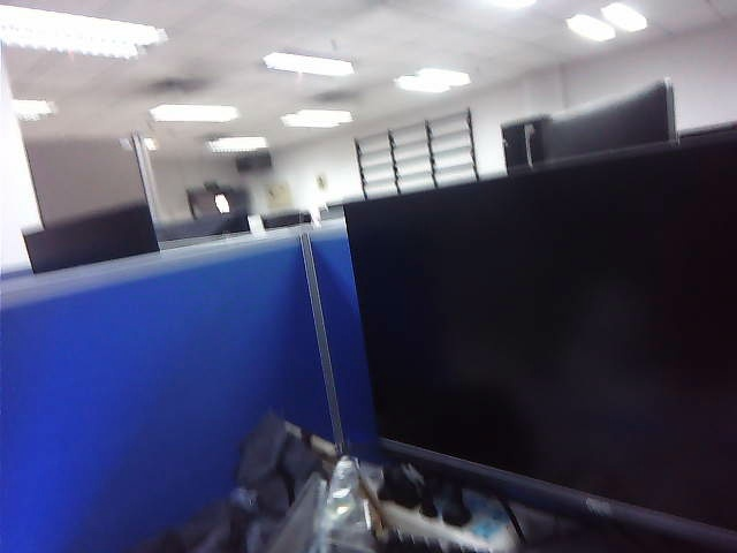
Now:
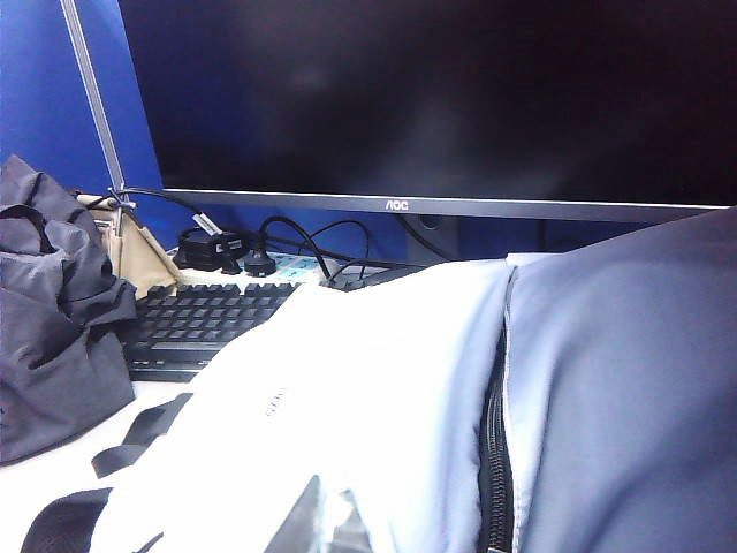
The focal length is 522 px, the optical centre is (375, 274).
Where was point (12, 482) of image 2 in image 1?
out of view
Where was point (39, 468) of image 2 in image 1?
out of view
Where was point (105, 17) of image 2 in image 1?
[337, 282]
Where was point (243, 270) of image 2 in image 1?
[439, 512]
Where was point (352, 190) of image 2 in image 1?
[552, 478]
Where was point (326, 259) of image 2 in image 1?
[515, 509]
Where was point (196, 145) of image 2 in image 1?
[409, 413]
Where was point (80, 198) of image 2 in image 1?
[313, 444]
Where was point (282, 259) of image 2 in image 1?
[474, 503]
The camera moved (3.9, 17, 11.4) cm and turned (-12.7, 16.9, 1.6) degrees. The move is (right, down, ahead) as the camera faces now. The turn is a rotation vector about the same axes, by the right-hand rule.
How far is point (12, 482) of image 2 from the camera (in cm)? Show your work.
In image 1: out of view, so can't triangulate
Depth by eye ≈ 40.7 cm
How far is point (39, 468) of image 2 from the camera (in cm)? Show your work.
In image 1: out of view, so can't triangulate
Depth by eye ≈ 41.9 cm
